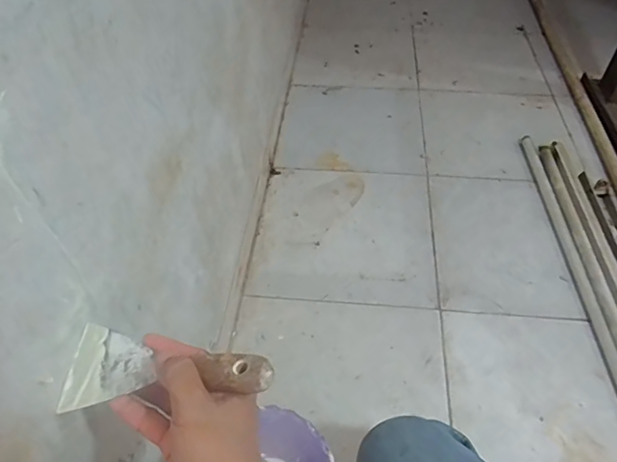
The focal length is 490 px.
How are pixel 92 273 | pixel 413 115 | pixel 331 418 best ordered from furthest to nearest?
1. pixel 413 115
2. pixel 331 418
3. pixel 92 273

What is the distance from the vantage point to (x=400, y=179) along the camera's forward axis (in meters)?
1.22

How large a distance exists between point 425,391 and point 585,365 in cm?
30.0

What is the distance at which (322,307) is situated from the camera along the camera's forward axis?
0.99m

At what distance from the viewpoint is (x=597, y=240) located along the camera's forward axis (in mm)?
1035

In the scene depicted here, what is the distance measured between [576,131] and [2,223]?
139.5 centimetres

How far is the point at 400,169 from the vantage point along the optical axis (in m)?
1.25

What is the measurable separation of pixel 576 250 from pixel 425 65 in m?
0.81

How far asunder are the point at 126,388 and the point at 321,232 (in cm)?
78.2

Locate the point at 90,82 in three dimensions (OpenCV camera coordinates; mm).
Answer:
(-179, -122, 402)

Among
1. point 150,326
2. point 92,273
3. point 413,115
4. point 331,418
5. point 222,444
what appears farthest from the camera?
point 413,115

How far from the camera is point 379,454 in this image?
0.58 m

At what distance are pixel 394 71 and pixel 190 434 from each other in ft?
4.71

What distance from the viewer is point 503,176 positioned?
1.23m

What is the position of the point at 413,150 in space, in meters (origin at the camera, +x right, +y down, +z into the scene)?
(0.275, -0.211, 1.287)

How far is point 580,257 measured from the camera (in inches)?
40.00

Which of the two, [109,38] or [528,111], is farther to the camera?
[528,111]

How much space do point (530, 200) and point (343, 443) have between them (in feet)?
2.34

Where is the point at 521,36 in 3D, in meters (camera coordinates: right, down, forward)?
(0.721, -0.660, 1.656)

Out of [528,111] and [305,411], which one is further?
[528,111]

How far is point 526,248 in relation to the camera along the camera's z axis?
105.8cm

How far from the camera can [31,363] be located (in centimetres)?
35.3

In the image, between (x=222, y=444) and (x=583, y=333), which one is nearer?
(x=222, y=444)
